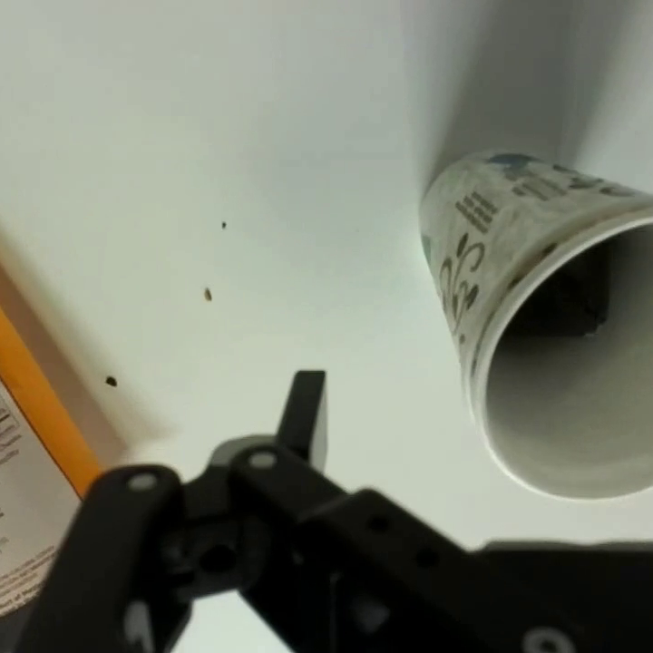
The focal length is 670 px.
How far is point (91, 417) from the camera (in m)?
0.291
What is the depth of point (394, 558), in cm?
8.4
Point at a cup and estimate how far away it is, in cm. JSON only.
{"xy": [617, 288], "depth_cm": 23.5}
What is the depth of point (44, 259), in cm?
25.6
